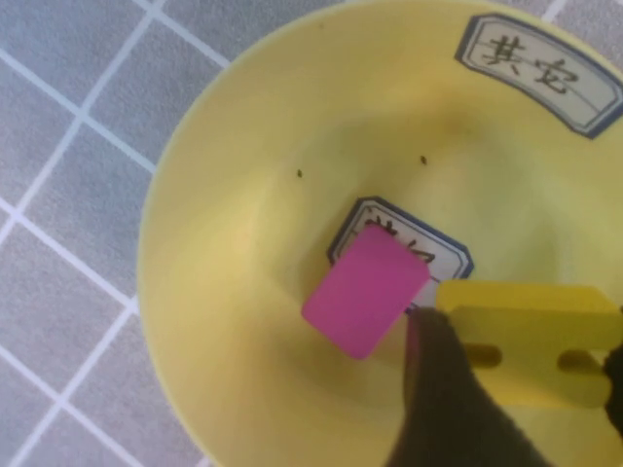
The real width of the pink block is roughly 0.022 m.
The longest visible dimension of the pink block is 0.032 m.
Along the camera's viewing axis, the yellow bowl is 0.164 m out.
